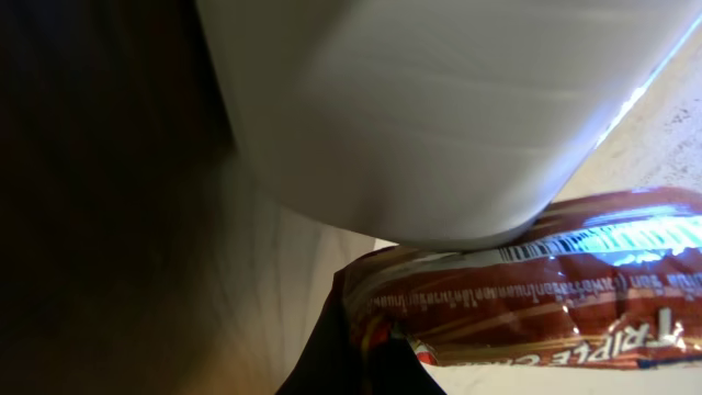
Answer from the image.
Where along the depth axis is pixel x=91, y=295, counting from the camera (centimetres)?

6.2 centimetres

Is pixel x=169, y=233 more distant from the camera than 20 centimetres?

no

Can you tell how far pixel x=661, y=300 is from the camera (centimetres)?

6.4 centimetres

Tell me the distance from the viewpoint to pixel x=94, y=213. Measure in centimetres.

5.6 centimetres

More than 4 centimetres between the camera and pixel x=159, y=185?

yes

